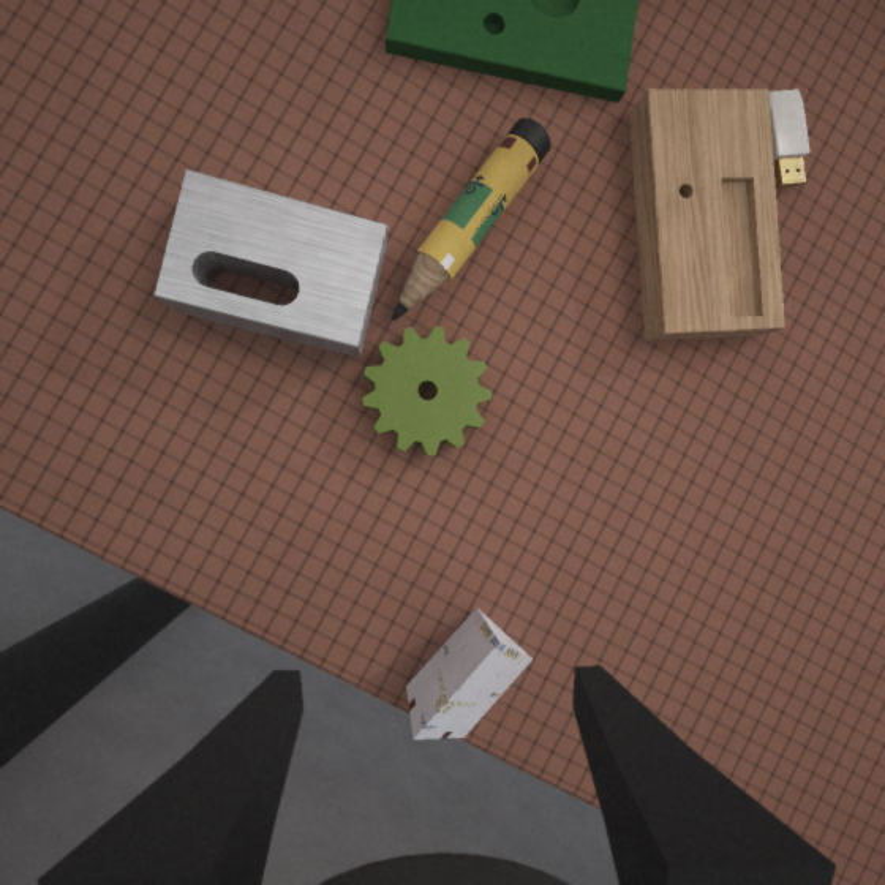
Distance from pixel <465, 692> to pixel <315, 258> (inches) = 6.8
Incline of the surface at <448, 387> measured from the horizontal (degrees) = 0
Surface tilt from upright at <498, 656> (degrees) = 37
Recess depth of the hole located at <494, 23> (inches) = 0.2
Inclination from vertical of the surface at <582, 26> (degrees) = 90
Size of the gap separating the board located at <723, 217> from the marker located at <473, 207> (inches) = 1.6
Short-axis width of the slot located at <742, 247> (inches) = 0.6
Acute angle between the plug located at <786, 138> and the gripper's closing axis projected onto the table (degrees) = 82
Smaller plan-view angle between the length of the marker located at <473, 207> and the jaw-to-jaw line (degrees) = 53
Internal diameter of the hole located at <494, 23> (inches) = 0.4
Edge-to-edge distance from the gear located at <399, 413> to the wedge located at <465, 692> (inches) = 2.7
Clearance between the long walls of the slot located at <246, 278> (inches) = 0.5
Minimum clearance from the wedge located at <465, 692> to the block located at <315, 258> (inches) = 4.7
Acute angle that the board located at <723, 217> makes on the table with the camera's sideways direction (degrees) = 86
